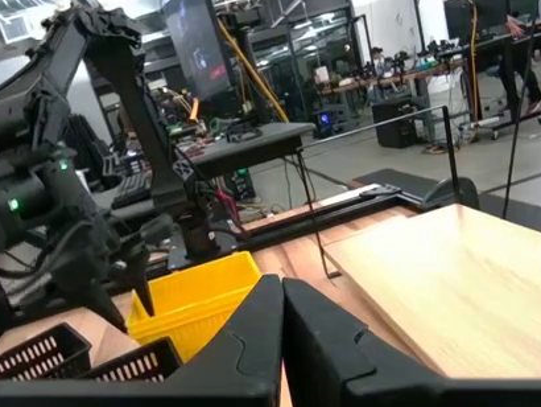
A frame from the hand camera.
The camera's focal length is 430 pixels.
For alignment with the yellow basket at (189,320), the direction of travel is left.
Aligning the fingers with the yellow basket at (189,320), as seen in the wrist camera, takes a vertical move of 211 millimeters down.
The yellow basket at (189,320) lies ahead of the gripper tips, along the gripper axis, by 296 millimeters.
